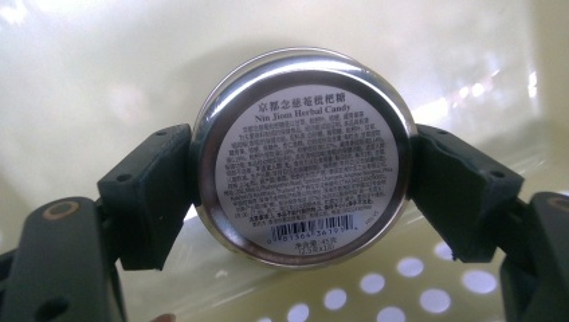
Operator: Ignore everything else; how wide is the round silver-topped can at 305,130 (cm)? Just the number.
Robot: 7.0
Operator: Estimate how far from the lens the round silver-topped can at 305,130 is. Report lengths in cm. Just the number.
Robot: 8.9
